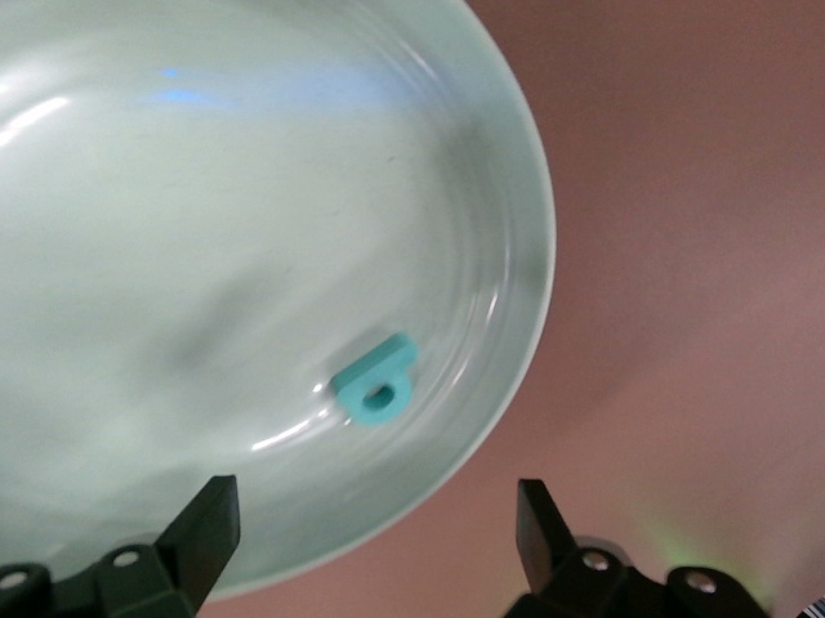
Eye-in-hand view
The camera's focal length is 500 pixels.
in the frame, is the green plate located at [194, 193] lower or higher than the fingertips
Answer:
Higher.
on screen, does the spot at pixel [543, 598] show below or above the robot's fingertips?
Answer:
Below.
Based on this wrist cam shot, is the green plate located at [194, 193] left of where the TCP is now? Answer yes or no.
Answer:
Yes.
